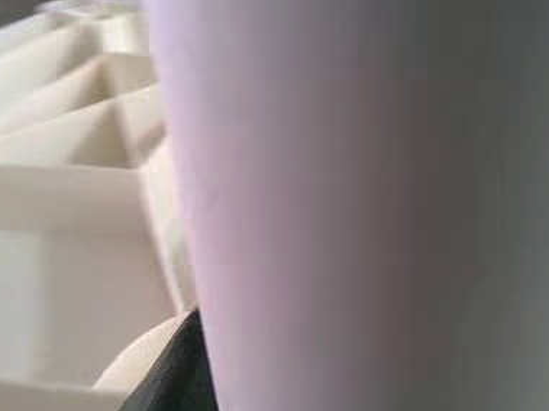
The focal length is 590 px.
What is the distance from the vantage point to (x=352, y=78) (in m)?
0.05

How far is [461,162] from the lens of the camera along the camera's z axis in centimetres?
4.6

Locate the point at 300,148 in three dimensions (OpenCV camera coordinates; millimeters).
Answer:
(2, -5, 50)

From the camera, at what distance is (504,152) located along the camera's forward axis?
0.150ft

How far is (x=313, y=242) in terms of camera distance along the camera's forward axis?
0.05 metres

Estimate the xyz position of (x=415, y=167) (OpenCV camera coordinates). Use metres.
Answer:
(0.012, -0.003, 0.047)

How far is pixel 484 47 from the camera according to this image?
0.141ft

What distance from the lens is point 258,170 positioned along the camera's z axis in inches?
2.07

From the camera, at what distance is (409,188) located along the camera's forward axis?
4.8cm

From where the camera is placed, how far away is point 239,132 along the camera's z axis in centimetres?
5.2

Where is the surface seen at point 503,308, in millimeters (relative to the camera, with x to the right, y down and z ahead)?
(21, 9, 51)

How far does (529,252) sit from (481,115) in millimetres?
13

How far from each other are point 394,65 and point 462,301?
0.02 m

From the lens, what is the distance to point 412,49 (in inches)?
1.74
